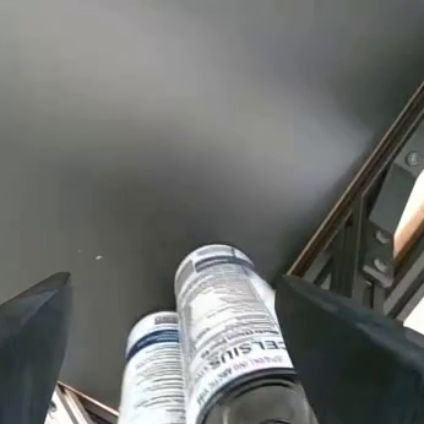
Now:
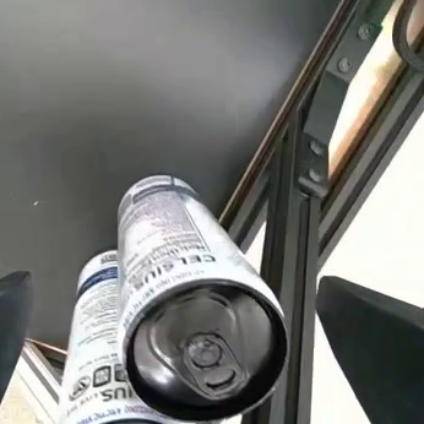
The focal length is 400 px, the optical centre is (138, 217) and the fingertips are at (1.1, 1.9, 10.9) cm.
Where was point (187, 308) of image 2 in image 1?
[263, 393]
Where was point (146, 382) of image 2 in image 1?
out of view
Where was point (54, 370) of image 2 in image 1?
out of view
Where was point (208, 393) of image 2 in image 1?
out of view
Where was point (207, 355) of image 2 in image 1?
out of view
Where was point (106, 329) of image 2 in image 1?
[163, 395]
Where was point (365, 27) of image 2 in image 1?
out of view
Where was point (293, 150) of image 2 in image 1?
[358, 237]
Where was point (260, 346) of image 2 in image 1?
out of view
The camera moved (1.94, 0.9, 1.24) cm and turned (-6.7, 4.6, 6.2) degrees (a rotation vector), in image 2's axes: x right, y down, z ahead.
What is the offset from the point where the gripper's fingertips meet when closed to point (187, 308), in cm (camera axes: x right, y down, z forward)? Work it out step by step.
Match in image 1: (263, 393)
Lens distortion: small
Without the rotation = (263, 393) rotated by (6.7, -4.6, -6.2) degrees = (239, 325)
Parallax in x = 239 - 187 = 52 px
Pixels from centre = 239 - 138 = 101 px
Depth = (focal length * move right - pixels from centre * move ahead) / parallax = (400 * 1.94 - 101 * 1.24) / 52 = (776 - 125.24) / 52 = 650.76 / 52 = 12.5 cm
Right of the camera = (x - centre x) * depth / focal length = (187 - 138) * 12.5 / 400 = 1.5 cm
Down from the camera = (y - centre y) * depth / focal length = (308 - 217) * 12.5 / 400 = 2.8 cm
From the fingertips = (right, down, depth) - fingertips = (1.5, 2.8, 12.5) - (1.1, 1.9, 10.9) = (0.4, 0.9, 1.6) cm
Would the fingertips close on that exact spot? maybe
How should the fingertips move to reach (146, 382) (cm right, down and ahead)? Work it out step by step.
Match in image 1: out of view, so can't triangulate
Depth ~ 12.9 cm
Right of the camera = (x - centre x) * depth / focal length = (146 - 138) * 12.9 / 400 = 0.3 cm
Down from the camera = (y - centre y) * depth / focal length = (382 - 217) * 12.9 / 400 = 5.3 cm
From the fingertips = (right, down, depth) - fingertips = (0.3, 5.3, 12.9) - (1.1, 1.9, 10.9) = (-0.8, 3.4, 2.0) cm
Would the fingertips close on that exact spot? no
